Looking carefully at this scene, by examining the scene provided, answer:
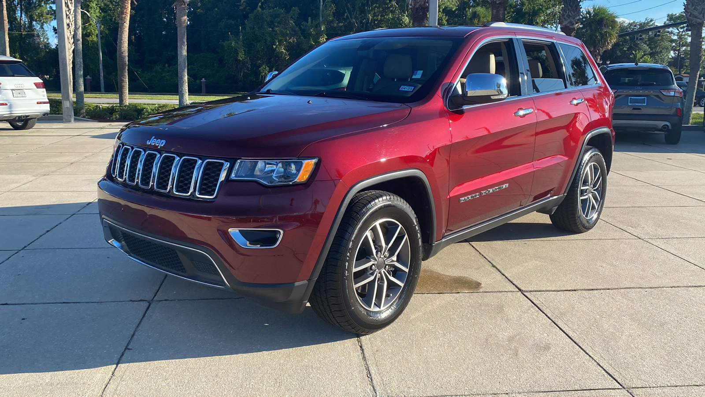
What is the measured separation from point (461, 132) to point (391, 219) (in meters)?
0.86

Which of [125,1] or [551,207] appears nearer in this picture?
[551,207]

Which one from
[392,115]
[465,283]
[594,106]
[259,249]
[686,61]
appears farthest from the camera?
[686,61]

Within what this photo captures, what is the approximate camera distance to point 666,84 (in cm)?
1224

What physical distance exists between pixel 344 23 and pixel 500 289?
145ft

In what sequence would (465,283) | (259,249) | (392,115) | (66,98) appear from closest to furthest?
(259,249) < (392,115) < (465,283) < (66,98)

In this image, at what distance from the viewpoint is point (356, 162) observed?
10.2ft

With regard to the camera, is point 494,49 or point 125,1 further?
point 125,1

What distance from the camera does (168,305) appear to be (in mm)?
3873

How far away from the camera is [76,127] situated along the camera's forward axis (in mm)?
14891

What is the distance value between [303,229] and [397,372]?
3.08 ft

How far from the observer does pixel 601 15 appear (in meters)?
31.3

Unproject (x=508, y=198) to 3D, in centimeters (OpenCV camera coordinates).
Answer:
(120, 0, 440)

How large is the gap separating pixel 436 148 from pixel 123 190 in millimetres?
1931

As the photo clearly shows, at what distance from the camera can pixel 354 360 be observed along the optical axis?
10.5 ft

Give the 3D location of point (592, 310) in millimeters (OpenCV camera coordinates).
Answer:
(1637, 764, 3900)

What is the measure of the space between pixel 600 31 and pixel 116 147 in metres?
32.9

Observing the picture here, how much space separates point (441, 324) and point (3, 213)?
4.96 m

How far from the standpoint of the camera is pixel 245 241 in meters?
2.92

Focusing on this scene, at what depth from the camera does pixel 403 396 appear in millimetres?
2863

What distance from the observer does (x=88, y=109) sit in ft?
59.1

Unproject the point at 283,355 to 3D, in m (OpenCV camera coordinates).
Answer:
(-0.39, 0.89, 3.25)

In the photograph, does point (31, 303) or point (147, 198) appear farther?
point (31, 303)
